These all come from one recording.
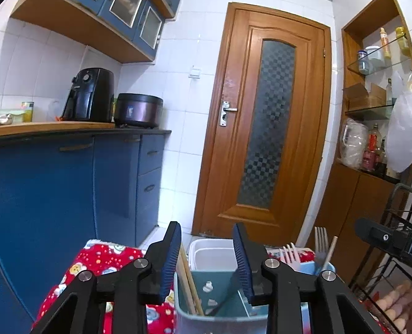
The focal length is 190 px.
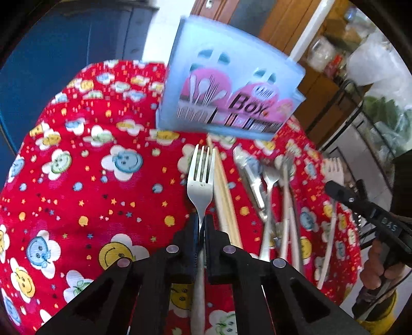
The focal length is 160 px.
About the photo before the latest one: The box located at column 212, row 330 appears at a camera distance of 0.11 m.
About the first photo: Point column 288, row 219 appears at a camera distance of 1.33 m.
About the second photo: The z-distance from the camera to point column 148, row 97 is 0.22 m.
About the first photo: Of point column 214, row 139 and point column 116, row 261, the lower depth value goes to point column 116, row 261.
